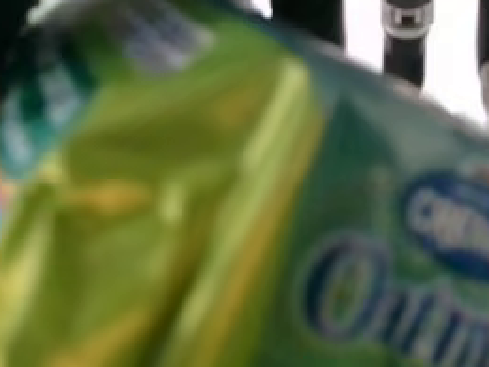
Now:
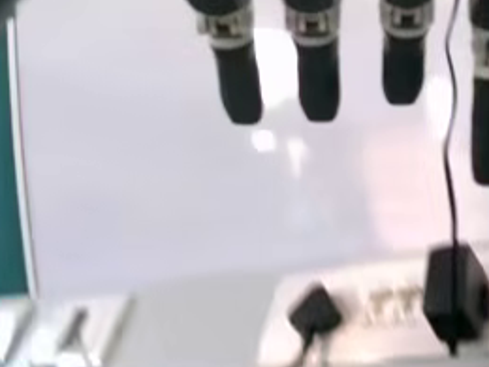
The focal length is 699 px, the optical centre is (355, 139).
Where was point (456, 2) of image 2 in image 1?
out of view
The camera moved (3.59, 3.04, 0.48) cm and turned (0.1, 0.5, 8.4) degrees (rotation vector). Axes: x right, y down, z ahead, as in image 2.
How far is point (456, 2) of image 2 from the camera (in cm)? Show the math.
Match in image 1: out of view, so can't triangulate
Depth by eye ~ 55.7 cm
